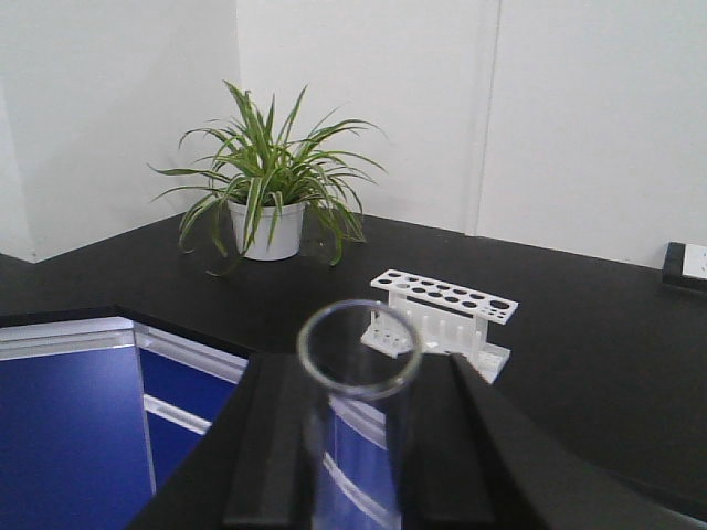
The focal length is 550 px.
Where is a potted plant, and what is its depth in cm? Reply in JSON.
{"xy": [263, 176], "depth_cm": 115.5}
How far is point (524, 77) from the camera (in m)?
1.230
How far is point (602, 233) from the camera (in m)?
1.254
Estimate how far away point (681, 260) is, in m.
1.147
